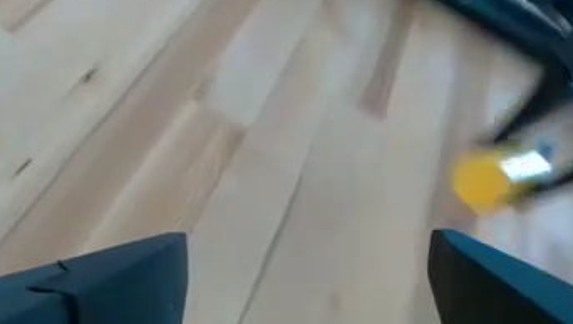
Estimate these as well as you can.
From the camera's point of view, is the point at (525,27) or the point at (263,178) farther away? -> The point at (525,27)
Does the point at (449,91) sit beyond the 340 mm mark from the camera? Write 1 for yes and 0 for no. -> 1
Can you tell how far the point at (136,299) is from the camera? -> About 77 mm
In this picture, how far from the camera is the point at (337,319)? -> About 306 mm
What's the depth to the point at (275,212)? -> About 330 mm
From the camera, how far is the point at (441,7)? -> About 569 mm
